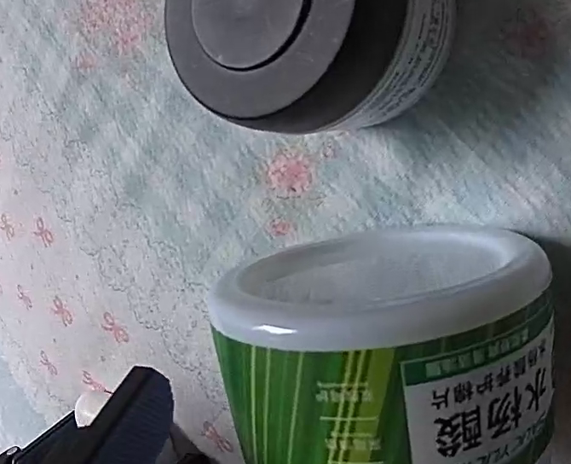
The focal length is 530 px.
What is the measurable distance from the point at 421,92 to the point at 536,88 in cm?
2.8

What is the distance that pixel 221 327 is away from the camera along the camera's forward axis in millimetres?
96

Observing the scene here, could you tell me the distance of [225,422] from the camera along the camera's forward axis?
19.5 cm

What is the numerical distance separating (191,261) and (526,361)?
0.422ft

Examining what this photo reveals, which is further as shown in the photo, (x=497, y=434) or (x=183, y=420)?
(x=183, y=420)

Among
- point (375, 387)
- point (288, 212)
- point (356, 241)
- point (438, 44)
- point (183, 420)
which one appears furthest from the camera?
point (183, 420)

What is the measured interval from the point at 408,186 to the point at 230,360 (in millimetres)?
69

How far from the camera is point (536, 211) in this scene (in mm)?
117

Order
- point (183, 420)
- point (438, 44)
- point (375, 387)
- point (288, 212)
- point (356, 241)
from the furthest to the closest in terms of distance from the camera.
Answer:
point (183, 420), point (288, 212), point (356, 241), point (438, 44), point (375, 387)

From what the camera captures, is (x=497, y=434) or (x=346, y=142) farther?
(x=346, y=142)

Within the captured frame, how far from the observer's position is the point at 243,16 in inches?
3.92

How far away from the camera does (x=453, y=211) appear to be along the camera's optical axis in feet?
0.426

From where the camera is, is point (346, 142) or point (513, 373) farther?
point (346, 142)

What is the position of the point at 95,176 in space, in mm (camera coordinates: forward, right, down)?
(210, -81, -23)

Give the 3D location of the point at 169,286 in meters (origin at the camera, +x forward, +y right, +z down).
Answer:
(0.195, -0.045, 0.020)

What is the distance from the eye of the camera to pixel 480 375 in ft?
0.255

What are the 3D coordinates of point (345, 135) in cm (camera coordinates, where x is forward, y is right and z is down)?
(14.3, 1.6, -2.7)

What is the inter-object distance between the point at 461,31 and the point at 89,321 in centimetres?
20.2

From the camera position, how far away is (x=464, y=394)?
0.254 ft

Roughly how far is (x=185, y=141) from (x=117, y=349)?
105 mm

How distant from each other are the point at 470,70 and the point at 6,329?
1.011 ft

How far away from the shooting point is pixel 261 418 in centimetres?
9.1

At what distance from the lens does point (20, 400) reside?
0.313 meters
